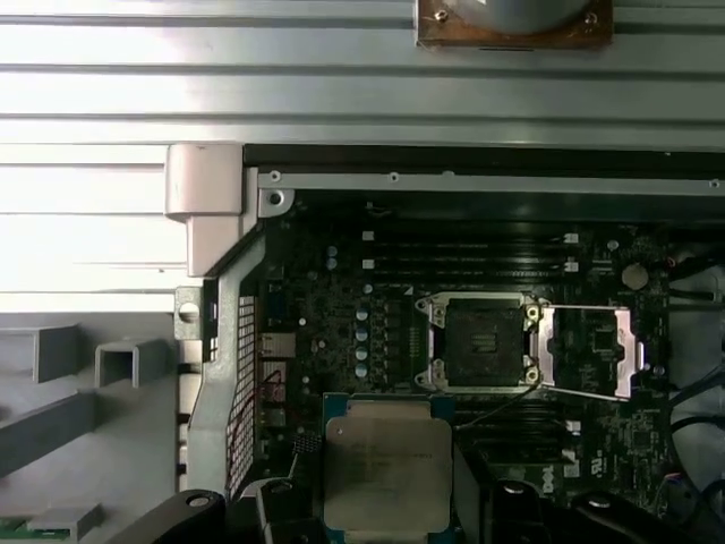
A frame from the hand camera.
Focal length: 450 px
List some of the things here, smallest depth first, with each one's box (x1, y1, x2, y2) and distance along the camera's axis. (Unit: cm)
black cable: [663, 372, 725, 528]; 33.5 cm
black computer motherboard: [258, 218, 668, 509]; 33.6 cm
black cable: [671, 415, 725, 433]; 34.3 cm
black cable: [668, 253, 725, 281]; 35.0 cm
copper base heatsink: [416, 0, 613, 50]; 35.5 cm
black cable: [669, 288, 717, 303]; 35.6 cm

